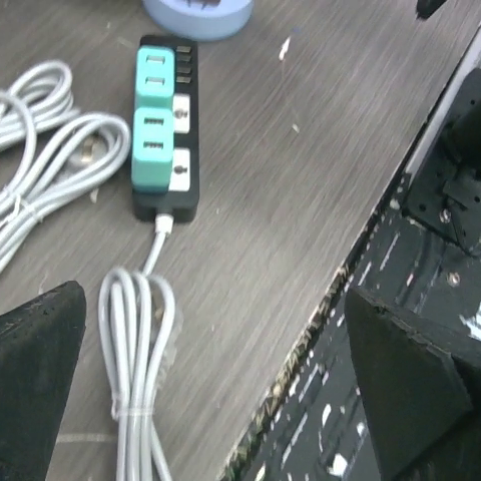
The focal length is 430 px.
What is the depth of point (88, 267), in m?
0.315
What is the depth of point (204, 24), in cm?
38.4
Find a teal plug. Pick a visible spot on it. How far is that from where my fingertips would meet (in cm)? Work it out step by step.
Where the fingertips would meet: pixel (214, 295), depth ~ 14.9 cm
Teal plug: pixel (151, 165), depth ~ 27.4 cm
Ahead = object depth - fingertip depth = 27.4 - 14.9 = 12.5 cm
Right of the fingertips ~ -4.1 cm
Down from the fingertips ~ -6.7 cm
Distance = sqrt(ahead**2 + right**2 + down**2) = sqrt(12.5**2 + (-4.1)**2 + (-6.7)**2) = 14.8 cm
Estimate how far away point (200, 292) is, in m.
0.322
